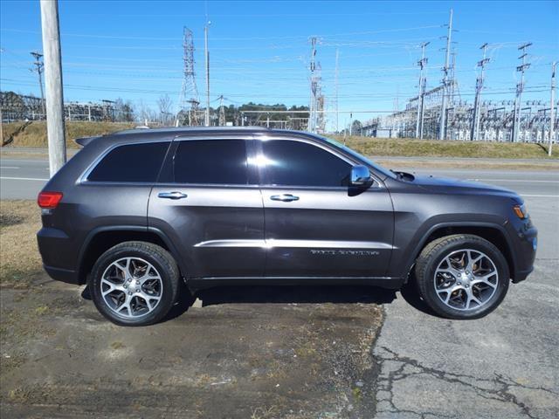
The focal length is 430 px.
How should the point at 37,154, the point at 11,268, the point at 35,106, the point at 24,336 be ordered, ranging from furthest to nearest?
the point at 35,106, the point at 37,154, the point at 11,268, the point at 24,336

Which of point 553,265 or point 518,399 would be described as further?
point 553,265

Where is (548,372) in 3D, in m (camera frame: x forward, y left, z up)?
(3.20, -2.00, -1.21)

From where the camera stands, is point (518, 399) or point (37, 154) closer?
point (518, 399)

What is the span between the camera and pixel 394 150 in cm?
3497

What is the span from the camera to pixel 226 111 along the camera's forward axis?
49844 mm

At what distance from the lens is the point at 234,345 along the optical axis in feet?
12.0

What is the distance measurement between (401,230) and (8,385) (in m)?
3.35

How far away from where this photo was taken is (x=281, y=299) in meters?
4.58

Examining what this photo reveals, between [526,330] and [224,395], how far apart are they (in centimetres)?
277

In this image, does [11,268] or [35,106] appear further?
[35,106]

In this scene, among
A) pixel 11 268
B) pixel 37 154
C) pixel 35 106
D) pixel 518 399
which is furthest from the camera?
pixel 35 106

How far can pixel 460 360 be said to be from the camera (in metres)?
3.38

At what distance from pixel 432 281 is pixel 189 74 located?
47.2 meters

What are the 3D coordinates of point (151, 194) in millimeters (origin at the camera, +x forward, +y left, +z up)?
(3920, 1167, 139)

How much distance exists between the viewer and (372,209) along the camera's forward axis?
3885 millimetres

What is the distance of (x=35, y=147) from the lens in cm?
3819

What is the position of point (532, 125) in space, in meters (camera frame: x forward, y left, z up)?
(57.59, -33.87, 11.29)

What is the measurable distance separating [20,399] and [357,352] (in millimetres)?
2483

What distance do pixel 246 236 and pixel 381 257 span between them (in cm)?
124

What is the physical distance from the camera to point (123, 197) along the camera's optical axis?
3922 millimetres

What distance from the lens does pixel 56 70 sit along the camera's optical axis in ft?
20.0

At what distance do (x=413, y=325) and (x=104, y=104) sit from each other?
57661 millimetres
